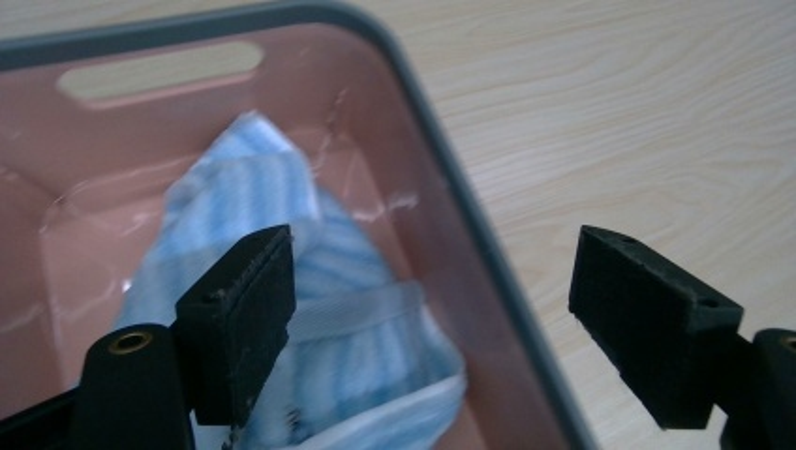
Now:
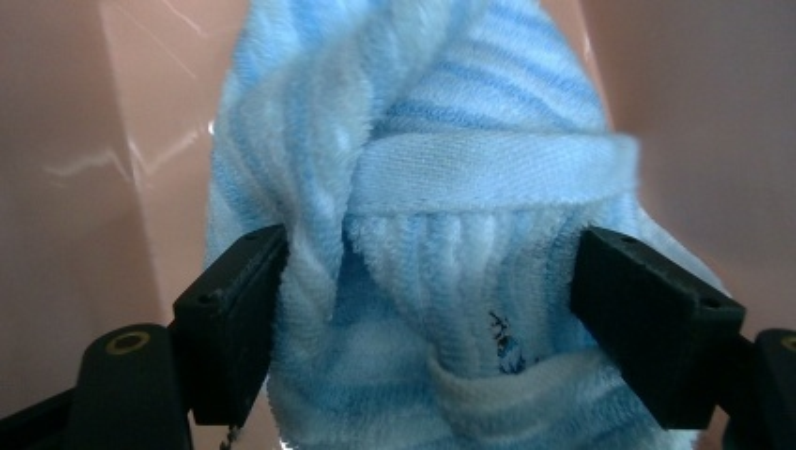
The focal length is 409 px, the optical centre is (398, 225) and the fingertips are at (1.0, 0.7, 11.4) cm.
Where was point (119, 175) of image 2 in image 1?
[42, 327]
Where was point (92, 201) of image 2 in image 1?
[18, 352]
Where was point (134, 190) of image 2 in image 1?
[52, 339]
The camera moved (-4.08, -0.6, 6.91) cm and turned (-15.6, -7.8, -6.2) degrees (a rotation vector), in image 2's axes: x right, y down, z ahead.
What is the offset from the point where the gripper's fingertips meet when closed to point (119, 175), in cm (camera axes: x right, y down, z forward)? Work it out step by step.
Match in image 1: (42, 327)
Lens distortion: small, but the shift is too small to rely on once the turn is undone
Depth ~ 13.8 cm
Right of the camera = (x - centre x) * depth / focal length = (119 - 398) * 13.8 / 409 = -9.4 cm
Down from the camera = (y - centre y) * depth / focal length = (175 - 225) * 13.8 / 409 = -1.7 cm
Offset = (right, down, depth) - fingertips = (-9.4, -1.7, 13.8) - (1.0, 0.7, 11.4) = (-10.4, -2.4, 2.4) cm
Is that point where the fingertips would close? no
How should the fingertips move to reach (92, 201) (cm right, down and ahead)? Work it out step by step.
Match in image 1: (18, 352)
Lens distortion: small
Corrected for the turn = (18, 352) rotated by (15.6, 7.8, 6.2) degrees = (116, 197)
Parallax in x = 116 - 92 = 24 px
Pixels from centre = 116 - 398 = -282 px
Depth = (focal length * move right - pixels from centre * move ahead) / parallax = (409 * (-4.08) - (-282) * 6.91) / 24 = (-1668.72 - (-1948.62)) / 24 = 279.9 / 24 = 11.7 cm
Right of the camera = (x - centre x) * depth / focal length = (92 - 398) * 11.7 / 409 = -8.8 cm
Down from the camera = (y - centre y) * depth / focal length = (201 - 225) * 11.7 / 409 = -0.7 cm
Offset = (right, down, depth) - fingertips = (-8.8, -0.7, 11.7) - (1.0, 0.7, 11.4) = (-9.8, -1.4, 0.3) cm
Is that point where the fingertips would close? no
